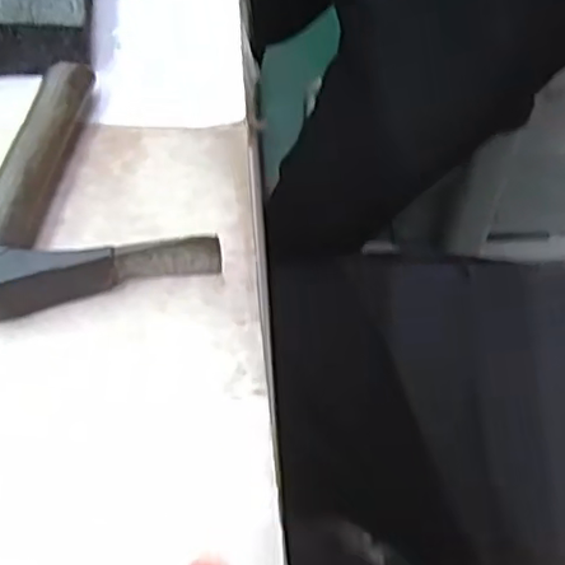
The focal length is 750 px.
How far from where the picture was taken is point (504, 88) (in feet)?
2.440

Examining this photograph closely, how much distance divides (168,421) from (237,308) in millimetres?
52

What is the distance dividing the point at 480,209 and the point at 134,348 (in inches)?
33.48

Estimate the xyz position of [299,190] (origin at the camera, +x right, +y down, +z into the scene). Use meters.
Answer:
(0.017, -0.099, 0.815)

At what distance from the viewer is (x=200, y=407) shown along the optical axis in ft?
0.892

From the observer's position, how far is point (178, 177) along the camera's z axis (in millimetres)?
333

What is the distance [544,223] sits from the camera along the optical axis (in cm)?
108.4

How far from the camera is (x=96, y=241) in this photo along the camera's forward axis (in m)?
0.312

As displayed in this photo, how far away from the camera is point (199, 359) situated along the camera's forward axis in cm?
28.1

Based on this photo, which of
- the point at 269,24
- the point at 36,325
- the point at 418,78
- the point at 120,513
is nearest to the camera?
the point at 120,513

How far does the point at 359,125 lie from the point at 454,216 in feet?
1.142

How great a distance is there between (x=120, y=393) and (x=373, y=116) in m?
0.542

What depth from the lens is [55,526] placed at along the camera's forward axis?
0.828 ft

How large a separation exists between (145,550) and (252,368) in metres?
0.074

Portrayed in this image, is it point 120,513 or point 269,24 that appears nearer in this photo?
point 120,513

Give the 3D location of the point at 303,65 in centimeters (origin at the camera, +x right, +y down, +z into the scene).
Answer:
(3.5, -37.7, 131.4)

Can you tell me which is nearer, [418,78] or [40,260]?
[40,260]

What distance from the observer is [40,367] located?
0.914 ft

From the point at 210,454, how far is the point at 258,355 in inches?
1.65

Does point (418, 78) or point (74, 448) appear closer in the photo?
point (74, 448)

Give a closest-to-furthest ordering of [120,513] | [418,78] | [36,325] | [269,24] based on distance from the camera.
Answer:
[120,513], [36,325], [418,78], [269,24]

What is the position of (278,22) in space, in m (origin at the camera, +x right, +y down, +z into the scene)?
(-0.006, -0.300, 0.867)

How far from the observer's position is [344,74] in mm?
717
